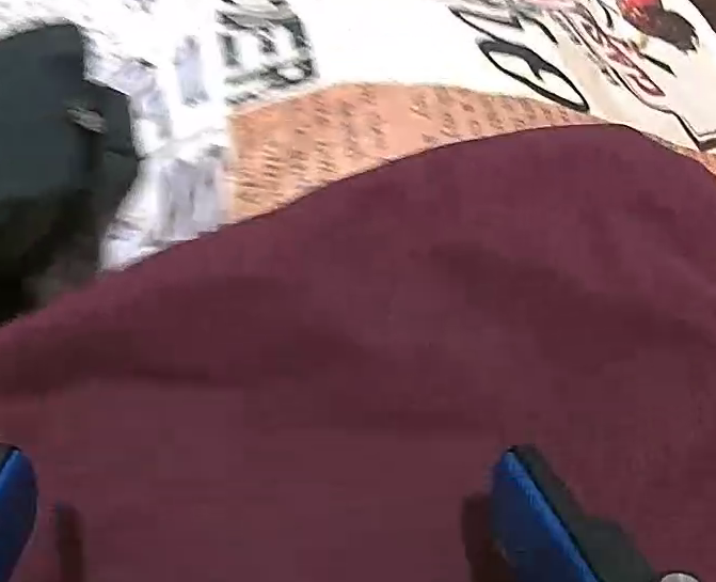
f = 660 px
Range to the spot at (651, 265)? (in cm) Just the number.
15.2
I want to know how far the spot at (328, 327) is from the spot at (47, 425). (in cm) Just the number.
6.3
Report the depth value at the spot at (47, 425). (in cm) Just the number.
12.4
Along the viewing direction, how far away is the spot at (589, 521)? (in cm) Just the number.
8.8
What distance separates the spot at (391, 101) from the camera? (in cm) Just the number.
25.7
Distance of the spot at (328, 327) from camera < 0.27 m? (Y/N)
Y
